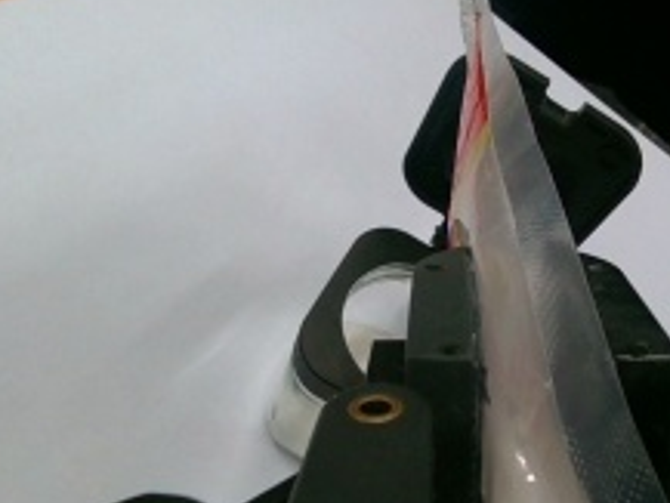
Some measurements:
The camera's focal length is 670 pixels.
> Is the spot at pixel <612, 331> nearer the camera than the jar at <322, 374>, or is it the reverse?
spot at pixel <612, 331>
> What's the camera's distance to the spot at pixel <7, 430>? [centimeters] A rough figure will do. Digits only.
27
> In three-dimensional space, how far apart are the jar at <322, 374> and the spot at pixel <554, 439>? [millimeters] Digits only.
155
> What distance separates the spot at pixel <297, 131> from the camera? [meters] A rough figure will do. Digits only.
0.39
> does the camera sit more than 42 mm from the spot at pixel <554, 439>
yes
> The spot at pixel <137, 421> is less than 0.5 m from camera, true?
yes
